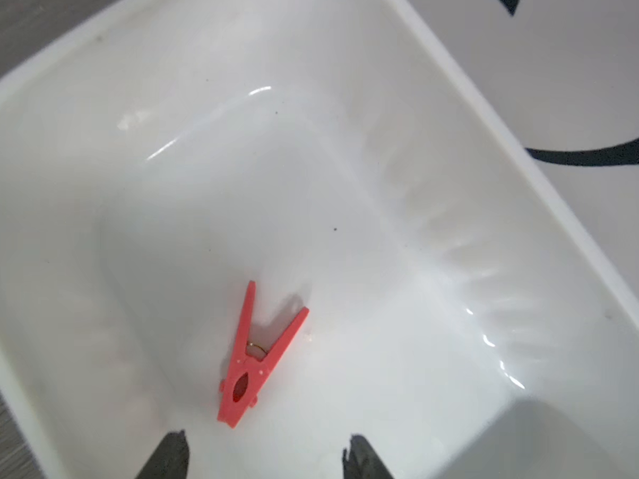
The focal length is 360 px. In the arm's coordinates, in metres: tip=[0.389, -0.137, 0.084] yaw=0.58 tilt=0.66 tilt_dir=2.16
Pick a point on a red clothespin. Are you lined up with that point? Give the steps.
Red clothespin: at (250, 369)
Going straight down, the gripper lands at: (280, 401)
Error right in the picture ≈ -0.013 m
Error up in the picture ≈ 0.013 m
Picture right, in the arm's axes = (cos(yaw), sin(yaw)) = (cos(0.58), sin(0.58)) = (0.836, 0.548)
Picture up, in the arm's axes = (-sin(yaw), cos(yaw)) = (-0.548, 0.836)
Move = error right × picture right + error up × picture up = -0.013 × (0.836, 0.548) + 0.013 × (-0.548, 0.836) = (-0.018, 0.004) m
Target = tip + move = (0.389, -0.137) + (-0.018, 0.004) = (0.371, -0.133) m
Distance to move = √((-0.018)² + 0.004²) = 0.018 m
Lined up (within 0.02 m)? 0.018 < 0.02, so yes
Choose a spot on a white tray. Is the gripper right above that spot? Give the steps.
White tray: at (254, 129)
Going straight down, the gripper lands at: (280, 401)
Error right in the picture ≈ -0.012 m
Error up in the picture ≈ 0.114 m
Picture right, in the arm's axes = (cos(yaw), sin(yaw)) = (cos(0.58), sin(0.58)) = (0.836, 0.548)
Picture up, in the arm's axes = (-sin(yaw), cos(yaw)) = (-0.548, 0.836)
Move = error right × picture right + error up × picture up = -0.012 × (0.836, 0.548) + 0.114 × (-0.548, 0.836) = (-0.073, 0.089) m
Target = tip + move = (0.389, -0.137) + (-0.073, 0.089) = (0.316, -0.048) m
Distance to move = √((-0.073)² + 0.089²) = 0.115 m
Lined up (within 0.02 m)? 0.115 ≥ 0.02, so no
